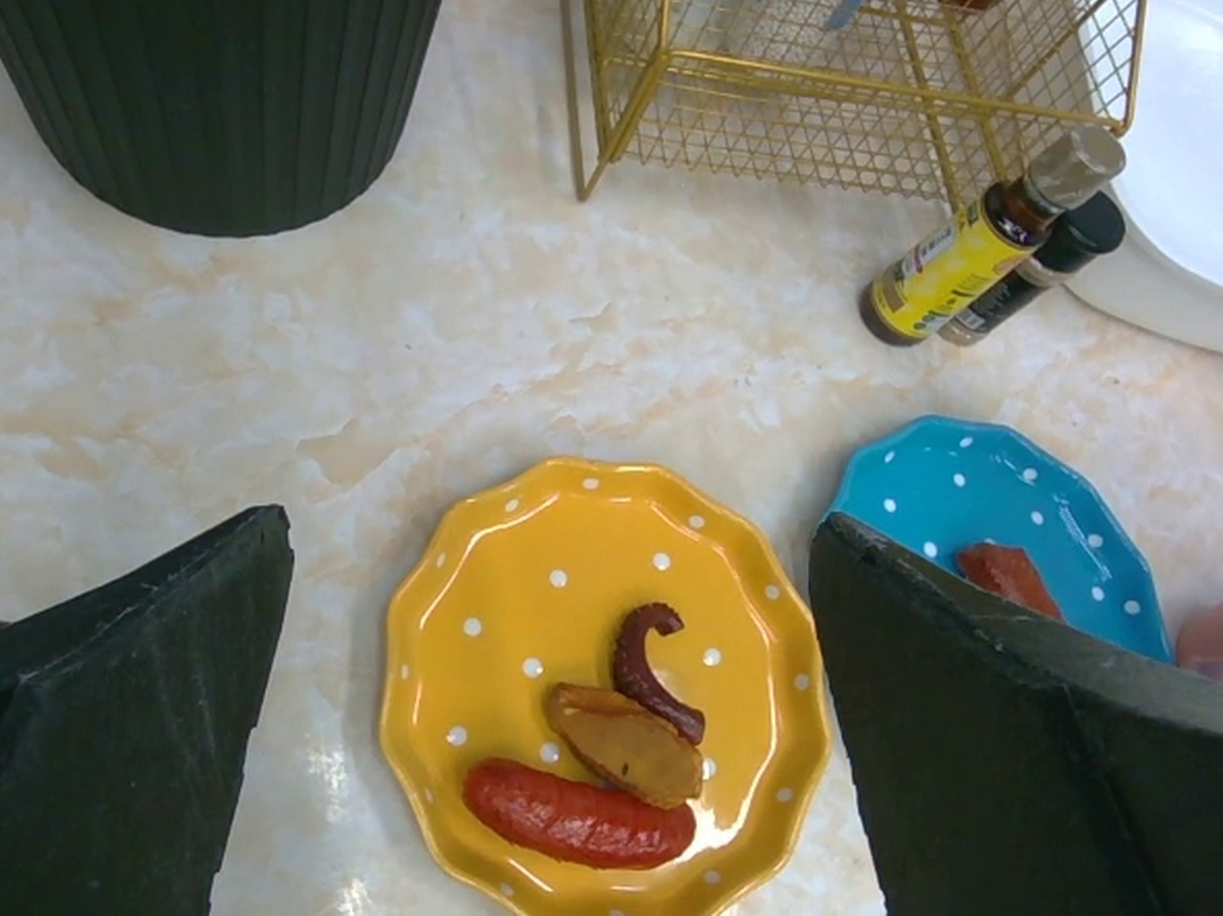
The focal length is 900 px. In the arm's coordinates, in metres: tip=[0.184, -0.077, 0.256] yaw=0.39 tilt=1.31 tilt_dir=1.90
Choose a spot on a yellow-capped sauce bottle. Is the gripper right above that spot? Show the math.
Yellow-capped sauce bottle: pixel (937, 278)
Spot straight below the gripper: (399, 704)
Error right in the picture ~ 0.254 m
Error up in the picture ~ 0.213 m
Picture right, in the arm's axes = (cos(yaw), sin(yaw)) = (cos(0.39), sin(0.39)) = (0.925, 0.380)
Picture up, in the arm's axes = (-sin(yaw), cos(yaw)) = (-0.380, 0.925)
Move = error right * picture right + error up * picture up = 0.254 * (0.925, 0.380) + 0.213 * (-0.380, 0.925) = (0.154, 0.294) m
Goal = tip + move = (0.184, -0.077) + (0.154, 0.294) = (0.338, 0.217) m
Length of the move = sqrt(0.154**2 + 0.294**2) = 0.332 m
Lined up (within 0.02 m)? 0.332 >= 0.02, so no
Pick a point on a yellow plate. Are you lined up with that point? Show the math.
Yellow plate: pixel (583, 541)
Spot straight below the gripper: (399, 704)
Error right in the picture ~ 0.078 m
Error up in the picture ~ 0.075 m
Picture right, in the arm's axes = (cos(yaw), sin(yaw)) = (cos(0.39), sin(0.39)) = (0.925, 0.380)
Picture up, in the arm's axes = (-sin(yaw), cos(yaw)) = (-0.380, 0.925)
Move = error right * picture right + error up * picture up = 0.078 * (0.925, 0.380) + 0.075 * (-0.380, 0.925) = (0.044, 0.099) m
Goal = tip + move = (0.184, -0.077) + (0.044, 0.099) = (0.228, 0.022) m
Length of the move = sqrt(0.044**2 + 0.099**2) = 0.108 m
Lined up (within 0.02 m)? 0.108 >= 0.02, so no
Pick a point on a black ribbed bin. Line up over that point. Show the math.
Black ribbed bin: pixel (212, 44)
Spot straight below the gripper: (399, 704)
Error right in the picture ~ -0.092 m
Error up in the picture ~ 0.201 m
Picture right, in the arm's axes = (cos(yaw), sin(yaw)) = (cos(0.39), sin(0.39)) = (0.925, 0.380)
Picture up, in the arm's axes = (-sin(yaw), cos(yaw)) = (-0.380, 0.925)
Move = error right * picture right + error up * picture up = -0.092 * (0.925, 0.380) + 0.201 * (-0.380, 0.925) = (-0.161, 0.151) m
Goal = tip + move = (0.184, -0.077) + (-0.161, 0.151) = (0.023, 0.074) m
Length of the move = sqrt((-0.161)**2 + 0.151**2) = 0.221 m
Lined up before the move (within 0.02 m)? 0.221 >= 0.02, so no
